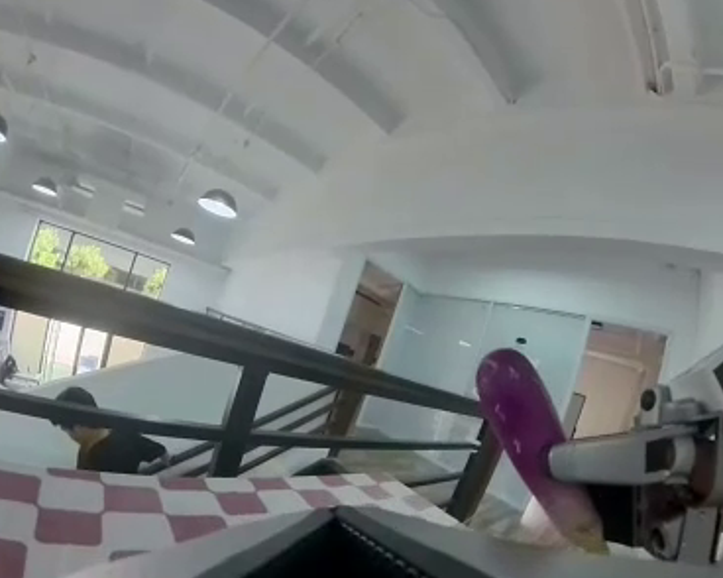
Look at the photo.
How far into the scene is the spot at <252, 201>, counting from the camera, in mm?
The depth is 5670 millimeters.

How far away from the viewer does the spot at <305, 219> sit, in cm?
That's 447.7 centimeters.

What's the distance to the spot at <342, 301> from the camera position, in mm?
It's 3971 millimeters away.

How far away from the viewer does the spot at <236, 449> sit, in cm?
The spot at <236, 449> sits about 54.3 centimeters away.

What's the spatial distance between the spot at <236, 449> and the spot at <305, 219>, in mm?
Just about 4211 millimeters.

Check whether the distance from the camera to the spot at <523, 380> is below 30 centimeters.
yes

